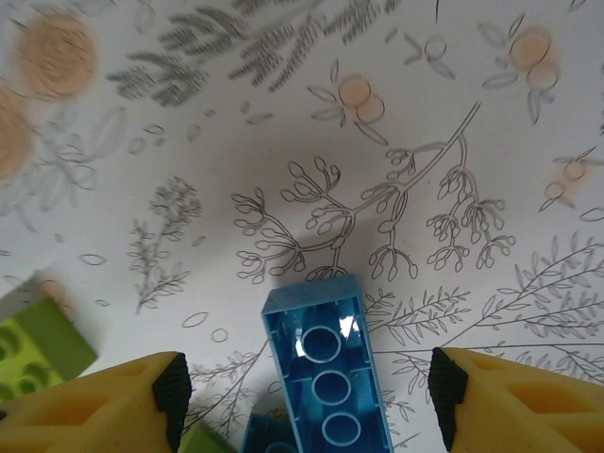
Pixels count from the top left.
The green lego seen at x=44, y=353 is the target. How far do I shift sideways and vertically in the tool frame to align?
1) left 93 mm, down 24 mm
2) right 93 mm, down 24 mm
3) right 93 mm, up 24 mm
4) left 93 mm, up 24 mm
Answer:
1
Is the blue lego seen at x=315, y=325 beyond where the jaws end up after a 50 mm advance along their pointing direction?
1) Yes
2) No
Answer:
2
